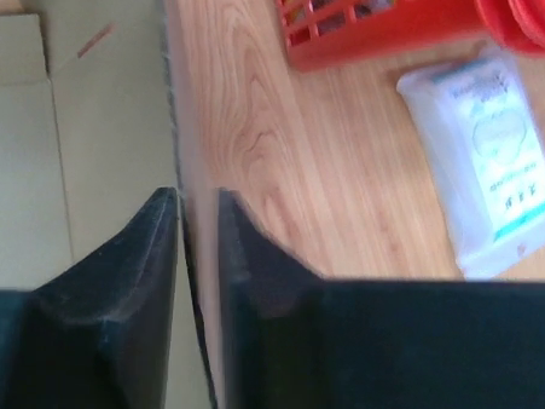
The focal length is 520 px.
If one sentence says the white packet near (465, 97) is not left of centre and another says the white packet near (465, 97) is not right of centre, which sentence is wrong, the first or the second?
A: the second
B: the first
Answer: A: the second
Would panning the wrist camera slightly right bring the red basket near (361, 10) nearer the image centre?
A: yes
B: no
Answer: A: yes
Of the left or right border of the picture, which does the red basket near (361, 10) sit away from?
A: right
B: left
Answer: B: left
